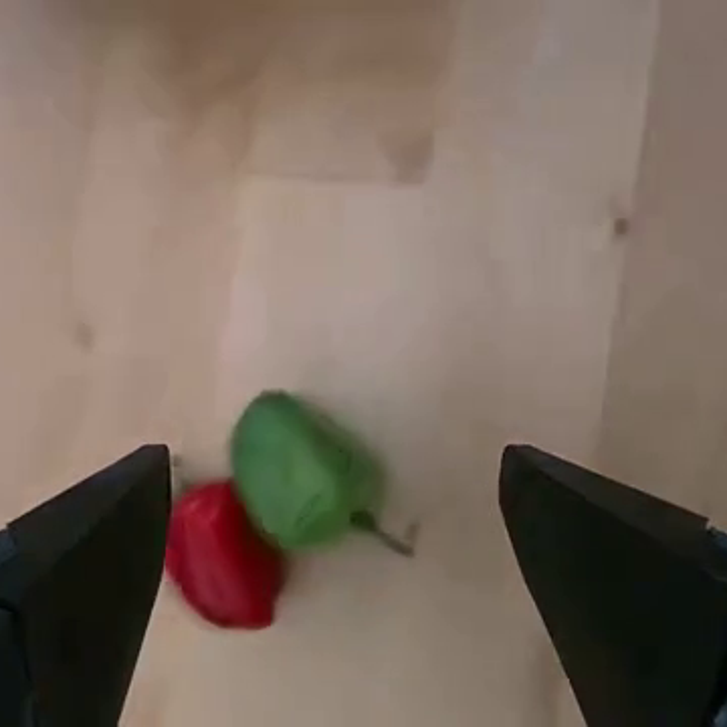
Query: How wide is the red pepper, for grasping purposes? (Unit: cm)
Result: About 2.2cm
Query: The length of the red pepper is what? (Unit: cm)
Result: About 3.5cm
Query: How much distance separates the camera from the red pepper? (Unit: cm)
Result: About 14.6cm
